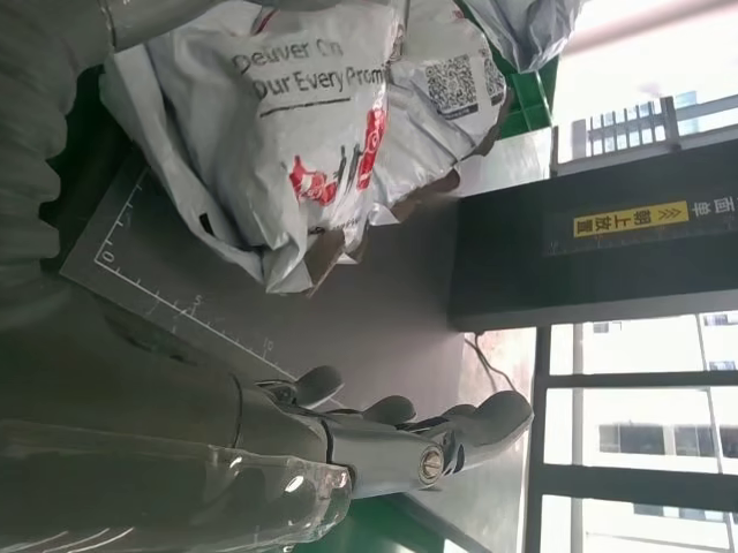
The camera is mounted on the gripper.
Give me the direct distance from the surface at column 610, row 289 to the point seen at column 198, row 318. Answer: 317 mm
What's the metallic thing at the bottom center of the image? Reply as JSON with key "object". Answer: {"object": "robotic hand"}
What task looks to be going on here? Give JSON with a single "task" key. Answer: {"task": "handling or sorting parcels"}
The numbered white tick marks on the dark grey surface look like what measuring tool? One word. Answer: Ruler
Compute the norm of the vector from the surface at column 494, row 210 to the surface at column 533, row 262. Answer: 77 mm
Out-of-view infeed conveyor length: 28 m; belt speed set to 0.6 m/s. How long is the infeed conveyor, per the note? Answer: 28 m
